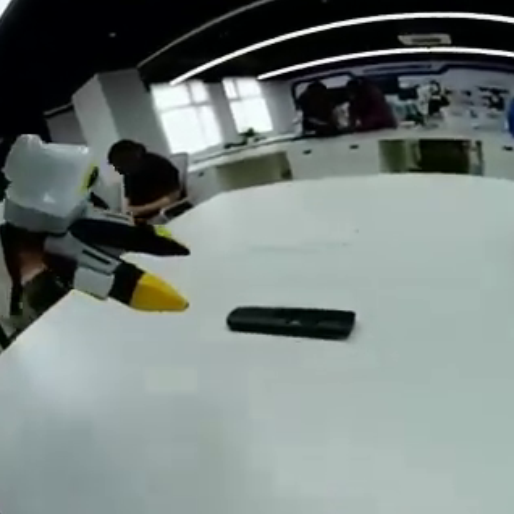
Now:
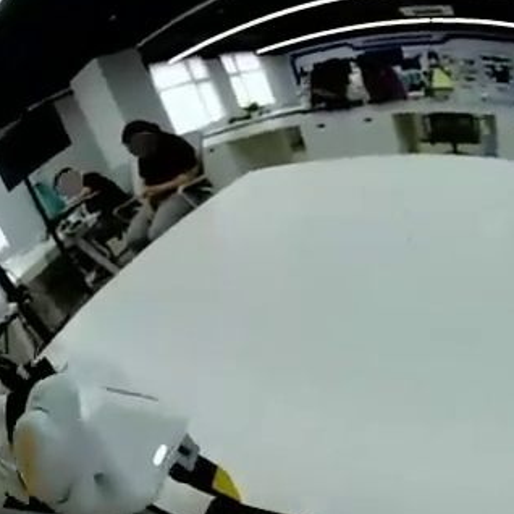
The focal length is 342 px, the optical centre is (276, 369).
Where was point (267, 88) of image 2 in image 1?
[266, 114]
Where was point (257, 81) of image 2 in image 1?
[257, 107]
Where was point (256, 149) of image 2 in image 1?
[244, 175]
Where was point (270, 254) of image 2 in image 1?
[199, 271]
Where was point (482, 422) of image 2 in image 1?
[358, 453]
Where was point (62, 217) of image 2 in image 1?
hidden
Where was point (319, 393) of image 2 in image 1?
[187, 409]
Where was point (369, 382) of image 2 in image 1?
[239, 400]
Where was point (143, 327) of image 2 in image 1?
[71, 339]
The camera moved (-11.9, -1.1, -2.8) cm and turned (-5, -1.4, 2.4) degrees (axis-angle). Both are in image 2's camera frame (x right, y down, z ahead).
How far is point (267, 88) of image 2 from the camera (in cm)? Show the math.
Same point in image 1: (266, 114)
Lens distortion: too large to triangulate
Estimated depth ≈ 366.8 cm
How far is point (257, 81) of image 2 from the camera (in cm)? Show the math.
Same point in image 1: (257, 107)
Lens distortion: too large to triangulate
Estimated depth ≈ 356.9 cm
